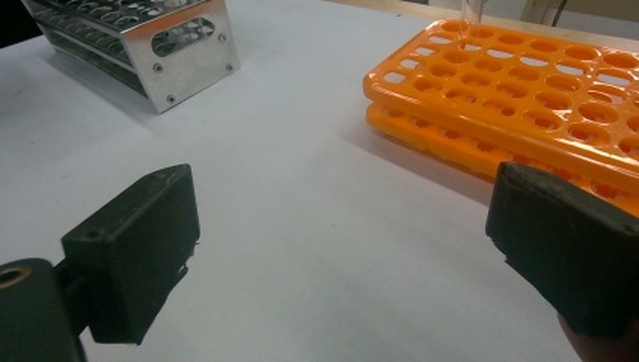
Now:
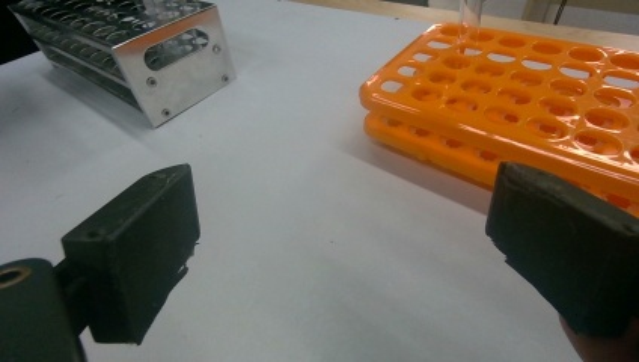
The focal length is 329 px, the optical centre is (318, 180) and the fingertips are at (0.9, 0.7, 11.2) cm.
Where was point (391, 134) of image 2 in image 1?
[392, 125]
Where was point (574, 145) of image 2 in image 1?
[568, 137]
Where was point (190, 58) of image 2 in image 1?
[196, 45]
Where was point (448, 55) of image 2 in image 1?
[449, 49]
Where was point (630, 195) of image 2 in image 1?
[623, 186]
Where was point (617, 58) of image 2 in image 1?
[610, 57]
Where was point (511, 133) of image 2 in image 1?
[508, 125]
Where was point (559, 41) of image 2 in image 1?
[556, 40]
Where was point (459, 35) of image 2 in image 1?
[460, 31]
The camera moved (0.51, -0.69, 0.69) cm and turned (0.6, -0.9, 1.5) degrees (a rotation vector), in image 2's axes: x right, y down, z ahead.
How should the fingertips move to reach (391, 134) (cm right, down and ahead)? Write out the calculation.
Same point in image 1: (392, 125)
Lens distortion: small
Corrected for the turn = (392, 125) rotated by (-0.6, 0.9, -1.5) degrees = (396, 126)
Disparity in y = 126 - 134 = -8 px, too small to triangulate
Depth ≈ 22.4 cm
Right of the camera = (x - centre x) × depth / focal length = (391 - 318) × 22.4 / 329 = 5.0 cm
Down from the camera = (y - centre y) × depth / focal length = (134 - 180) × 22.4 / 329 = -3.1 cm
From the fingertips = (right, down, depth) - fingertips = (5.0, -3.1, 22.4) - (0.9, 0.7, 11.2) = (4.1, -3.8, 11.2) cm
Between the fingers? no
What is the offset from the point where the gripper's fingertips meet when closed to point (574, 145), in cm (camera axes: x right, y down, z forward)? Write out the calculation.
Same point in image 1: (568, 137)
Lens distortion: small
Corrected for the turn = (568, 137) rotated by (-0.6, 0.9, -1.5) degrees = (575, 133)
Disparity in y = 133 - 145 = -12 px
Pixels from centre = 133 - 180 = -47 px
Depth = (focal length × move down - pixels from centre × move ahead) / disparity = (329 × (-0.69) - (-47) × 0.69) / (-12) = (-227.01 - (-32.43)) / (-12) = -194.58 / (-12) = 16.2 cm
Right of the camera ≈ 12.8 cm
Down from the camera ≈ -1.7 cm
From the fingertips = (right, down, depth) - fingertips = (12.8, -1.7, 16.2) - (0.9, 0.7, 11.2) = (11.9, -2.4, 5.0) cm
Between the fingers? no
